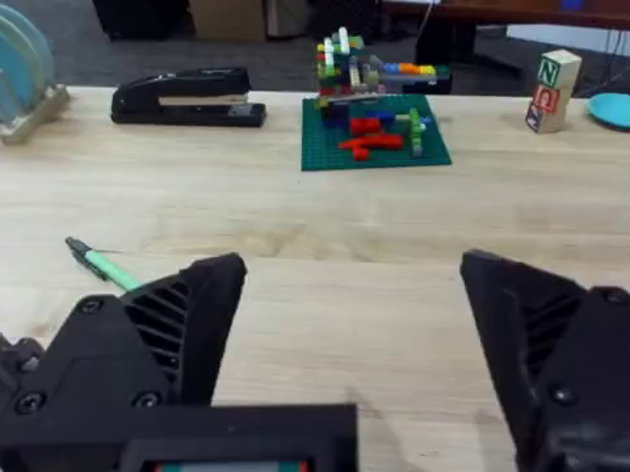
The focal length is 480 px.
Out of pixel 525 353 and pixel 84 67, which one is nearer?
pixel 525 353

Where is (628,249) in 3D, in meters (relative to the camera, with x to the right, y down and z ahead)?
(0.268, 0.012, 0.393)

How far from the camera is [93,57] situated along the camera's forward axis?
3072 mm

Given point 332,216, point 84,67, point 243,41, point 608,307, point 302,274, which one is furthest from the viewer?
point 243,41

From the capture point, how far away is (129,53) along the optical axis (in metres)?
3.105

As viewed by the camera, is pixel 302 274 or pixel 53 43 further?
pixel 53 43

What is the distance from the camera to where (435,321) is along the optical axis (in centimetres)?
35.0

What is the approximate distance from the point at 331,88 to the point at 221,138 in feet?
0.463

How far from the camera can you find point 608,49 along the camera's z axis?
273.3 cm

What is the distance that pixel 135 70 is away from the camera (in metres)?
2.891

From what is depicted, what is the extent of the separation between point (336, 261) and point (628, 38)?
3.120 m

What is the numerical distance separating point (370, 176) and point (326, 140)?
82 mm

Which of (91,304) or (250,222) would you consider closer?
(91,304)

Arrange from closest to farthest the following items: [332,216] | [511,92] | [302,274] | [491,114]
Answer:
[302,274] → [332,216] → [491,114] → [511,92]

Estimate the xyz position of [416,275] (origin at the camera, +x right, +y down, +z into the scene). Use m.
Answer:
(0.083, 0.033, 0.386)

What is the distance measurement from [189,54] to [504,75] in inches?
74.98

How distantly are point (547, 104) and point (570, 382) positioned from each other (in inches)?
19.14

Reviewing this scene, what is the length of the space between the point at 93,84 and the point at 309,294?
2842 millimetres

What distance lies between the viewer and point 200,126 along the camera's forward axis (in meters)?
0.585

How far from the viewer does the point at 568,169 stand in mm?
483

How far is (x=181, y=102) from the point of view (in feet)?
1.896

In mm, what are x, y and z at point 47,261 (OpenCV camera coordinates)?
(-225, 22, 424)

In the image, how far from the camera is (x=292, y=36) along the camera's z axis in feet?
10.467
